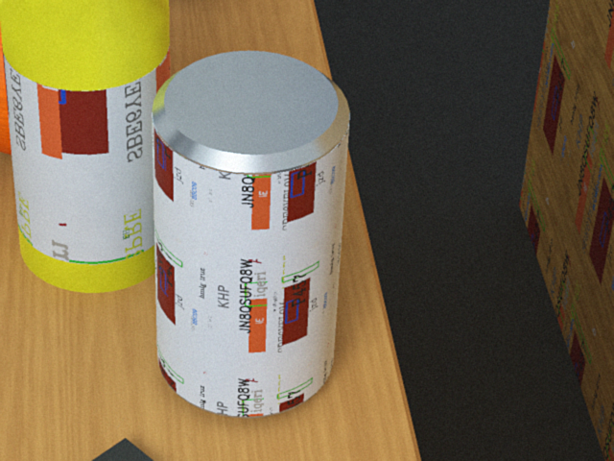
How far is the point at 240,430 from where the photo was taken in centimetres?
64.8

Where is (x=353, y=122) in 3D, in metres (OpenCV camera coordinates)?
(0.051, -0.119, 1.972)

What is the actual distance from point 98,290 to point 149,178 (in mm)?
54

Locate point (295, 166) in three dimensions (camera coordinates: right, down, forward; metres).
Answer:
(-0.004, -0.021, 0.576)

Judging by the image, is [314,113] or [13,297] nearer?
[314,113]

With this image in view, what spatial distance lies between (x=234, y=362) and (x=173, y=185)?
2.92 inches

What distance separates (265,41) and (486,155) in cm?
112.3

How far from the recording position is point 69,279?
27.43 inches

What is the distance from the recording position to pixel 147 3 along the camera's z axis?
63.6 cm

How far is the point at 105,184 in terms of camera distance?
0.666 metres

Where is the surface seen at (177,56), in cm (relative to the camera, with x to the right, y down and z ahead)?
(-5.9, -8.0, 82.3)

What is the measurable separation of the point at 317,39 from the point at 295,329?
246 mm

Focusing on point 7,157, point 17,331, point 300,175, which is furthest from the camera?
point 7,157

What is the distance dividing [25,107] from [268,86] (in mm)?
102

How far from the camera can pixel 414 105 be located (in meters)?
2.000

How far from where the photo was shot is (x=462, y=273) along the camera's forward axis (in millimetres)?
1790

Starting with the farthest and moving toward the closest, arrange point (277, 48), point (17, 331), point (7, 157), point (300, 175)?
point (277, 48)
point (7, 157)
point (17, 331)
point (300, 175)

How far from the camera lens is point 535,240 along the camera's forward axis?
1812mm

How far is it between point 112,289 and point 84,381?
5.0 cm

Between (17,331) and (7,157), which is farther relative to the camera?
(7,157)

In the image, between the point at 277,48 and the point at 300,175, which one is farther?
the point at 277,48

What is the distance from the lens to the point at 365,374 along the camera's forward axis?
26.45 inches

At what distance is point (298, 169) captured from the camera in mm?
577
